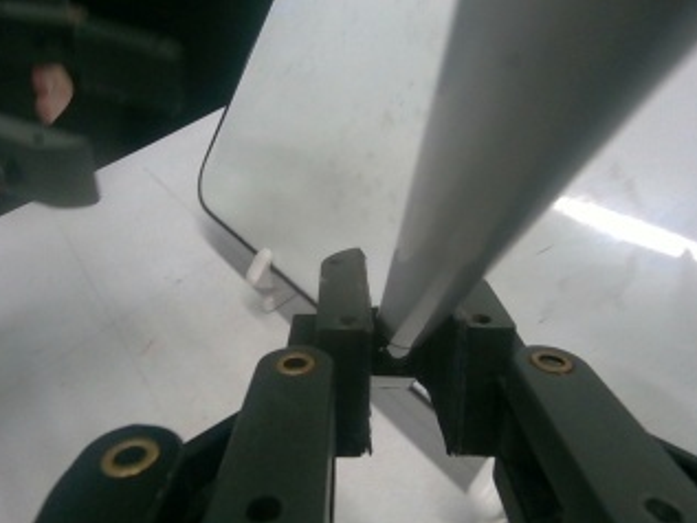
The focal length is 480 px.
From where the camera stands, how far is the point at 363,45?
259 millimetres

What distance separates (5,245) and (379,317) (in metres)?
0.46

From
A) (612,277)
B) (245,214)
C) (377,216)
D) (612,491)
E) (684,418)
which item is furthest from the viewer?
(245,214)

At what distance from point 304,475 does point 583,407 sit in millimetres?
37

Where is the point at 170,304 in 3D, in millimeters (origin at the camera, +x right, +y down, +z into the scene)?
(-119, 29, 319)

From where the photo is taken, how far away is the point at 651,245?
14.7cm

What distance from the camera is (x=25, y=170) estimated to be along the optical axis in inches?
5.32

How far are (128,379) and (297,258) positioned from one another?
0.406 feet

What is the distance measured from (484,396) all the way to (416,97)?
178mm

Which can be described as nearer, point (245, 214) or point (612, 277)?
point (612, 277)

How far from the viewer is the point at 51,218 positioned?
442 mm

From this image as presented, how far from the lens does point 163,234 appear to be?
38.5cm

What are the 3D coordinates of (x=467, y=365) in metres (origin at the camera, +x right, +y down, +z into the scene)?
(0.019, 0.017, 0.076)

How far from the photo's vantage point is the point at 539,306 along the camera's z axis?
6.57 inches

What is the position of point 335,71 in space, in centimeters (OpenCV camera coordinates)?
(-0.8, -10.8, 27.1)

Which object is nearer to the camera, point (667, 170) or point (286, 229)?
point (667, 170)

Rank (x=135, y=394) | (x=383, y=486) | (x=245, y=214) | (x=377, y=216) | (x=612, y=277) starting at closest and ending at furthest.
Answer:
(x=612, y=277) → (x=383, y=486) → (x=377, y=216) → (x=135, y=394) → (x=245, y=214)

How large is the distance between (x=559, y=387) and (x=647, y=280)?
10.3 cm

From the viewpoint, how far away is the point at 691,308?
0.450 feet

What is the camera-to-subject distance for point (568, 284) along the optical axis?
162 millimetres

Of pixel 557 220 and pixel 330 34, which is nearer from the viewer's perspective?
pixel 557 220

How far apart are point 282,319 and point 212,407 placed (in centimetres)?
6.3

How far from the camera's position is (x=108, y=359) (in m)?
0.29
